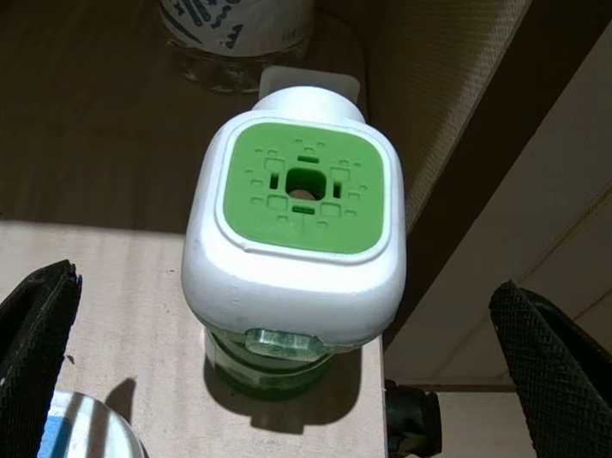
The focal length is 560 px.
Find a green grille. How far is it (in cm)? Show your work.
Pixel: (312, 161)
Edges: (228, 177), (385, 199)
Size in pixels = sqrt((385 - 228)^2 + (199 - 177)^2) = 159 px
Physical size: about 3.7 cm
Distance = focal length * physical size / size in pixels = 560 * 3.7 / 159 = 13.0 cm
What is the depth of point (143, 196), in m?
0.236
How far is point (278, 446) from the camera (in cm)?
18.7
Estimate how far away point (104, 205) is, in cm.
23.4
